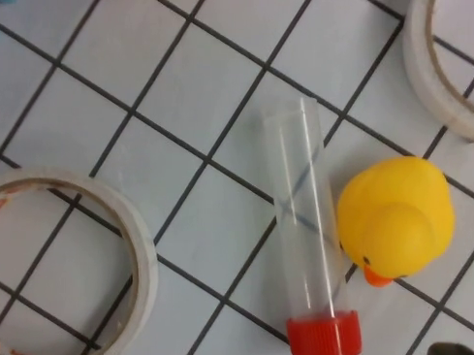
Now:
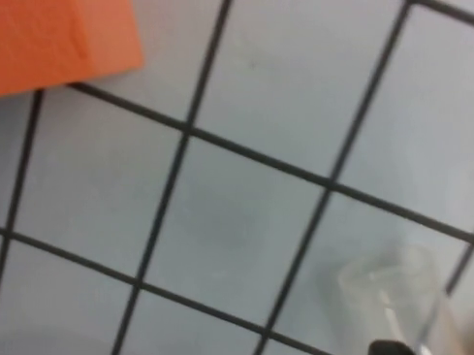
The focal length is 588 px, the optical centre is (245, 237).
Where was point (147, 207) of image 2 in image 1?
[150, 63]
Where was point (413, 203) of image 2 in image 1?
[311, 86]
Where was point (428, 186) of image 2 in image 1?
[321, 78]
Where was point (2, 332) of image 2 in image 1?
[25, 132]
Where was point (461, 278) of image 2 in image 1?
[333, 138]
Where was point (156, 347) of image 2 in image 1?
[131, 160]
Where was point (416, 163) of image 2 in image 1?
[316, 64]
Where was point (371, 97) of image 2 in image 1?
[296, 21]
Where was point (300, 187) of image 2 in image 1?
[247, 66]
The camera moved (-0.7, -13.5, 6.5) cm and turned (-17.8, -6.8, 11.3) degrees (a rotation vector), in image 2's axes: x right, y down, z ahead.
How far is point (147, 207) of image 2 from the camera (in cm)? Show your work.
Match in image 1: (150, 63)
Lens distortion: small
Without the rotation = (150, 63) rotated by (17.8, 6.8, -11.3) degrees = (156, -138)
Parallax in y = -138 - 207 = -345 px
Pixels from centre = -138 - 237 = -375 px
Depth = (focal length * move down - pixels from centre * move ahead) / parallax = (588 * (-13.5) - (-375) * 6.5) / (-345) = (-7938 - (-2437.5)) / (-345) = -5500.5 / (-345) = 15.9 cm
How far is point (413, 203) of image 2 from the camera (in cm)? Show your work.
Match in image 1: (311, 86)
Lens distortion: small
Without the rotation = (311, 86) rotated by (17.8, 6.8, -11.3) degrees = (342, -158)
Parallax in y = -158 - 203 = -361 px
Pixels from centre = -158 - 237 = -395 px
Depth = (focal length * move down - pixels from centre * move ahead) / parallax = (588 * (-13.5) - (-395) * 6.5) / (-361) = (-7938 - (-2567.5)) / (-361) = -5370.5 / (-361) = 14.9 cm
